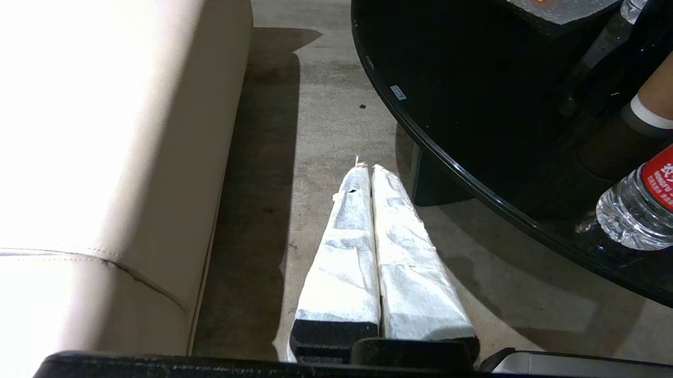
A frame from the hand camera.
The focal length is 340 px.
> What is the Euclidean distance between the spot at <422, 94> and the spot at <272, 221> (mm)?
about 501 mm
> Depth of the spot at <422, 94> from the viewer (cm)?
about 41.5 cm
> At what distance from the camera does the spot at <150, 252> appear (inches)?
about 14.7 in
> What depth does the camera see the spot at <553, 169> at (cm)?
about 36.8 cm
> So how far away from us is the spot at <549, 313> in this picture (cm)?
about 72.3 cm
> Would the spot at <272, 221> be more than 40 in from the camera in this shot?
no
